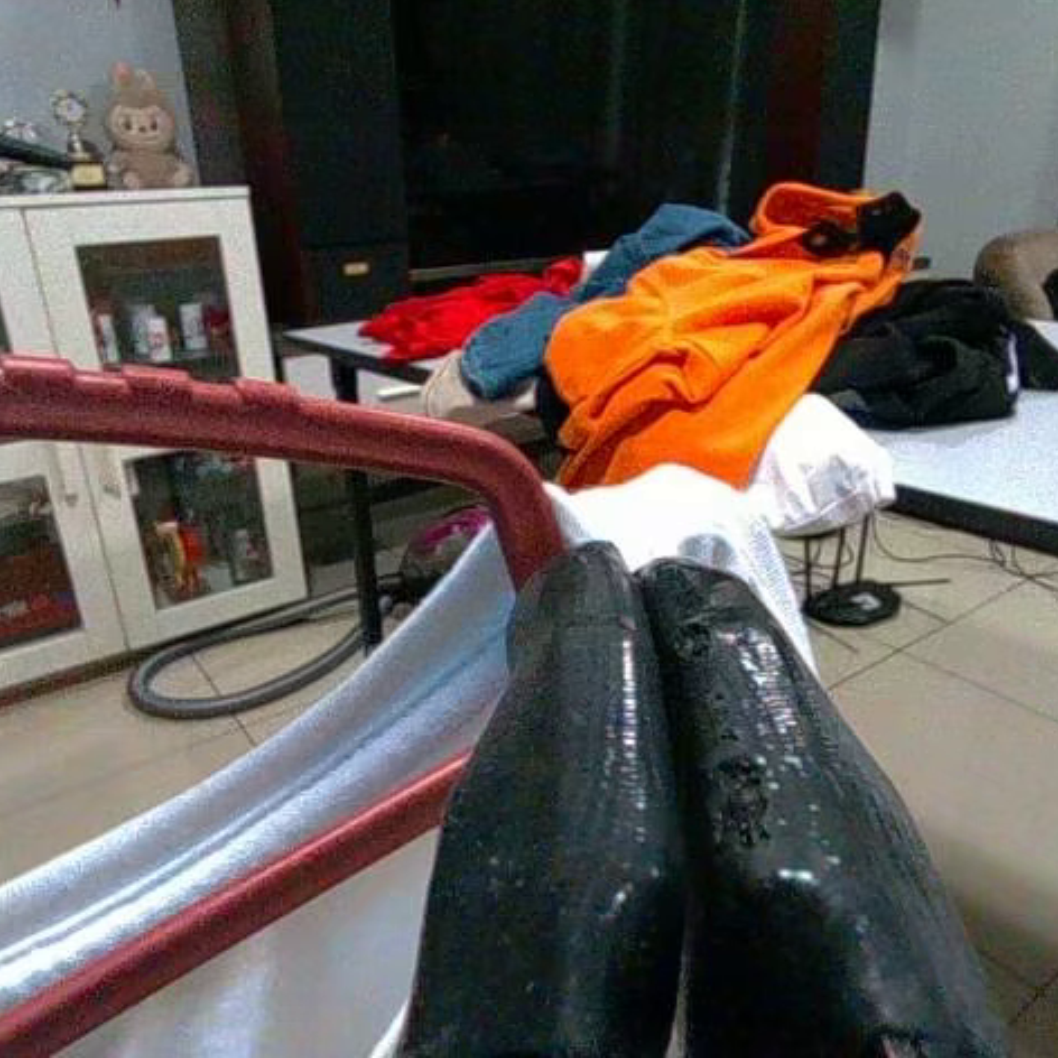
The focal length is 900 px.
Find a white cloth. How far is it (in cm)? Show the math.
Pixel: (821, 476)
Endpoints: (771, 439), (862, 519)
Span in the image = √((862 − 771)² + (519 − 439)²) = 121 px
Actual span ≈ 8.3 cm
Depth = focal length × actual span ÷ span in the image = 900 × 8.3 ÷ 121 = 61.7 cm
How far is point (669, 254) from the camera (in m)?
0.849
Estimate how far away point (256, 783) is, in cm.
15.8
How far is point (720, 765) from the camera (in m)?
0.063
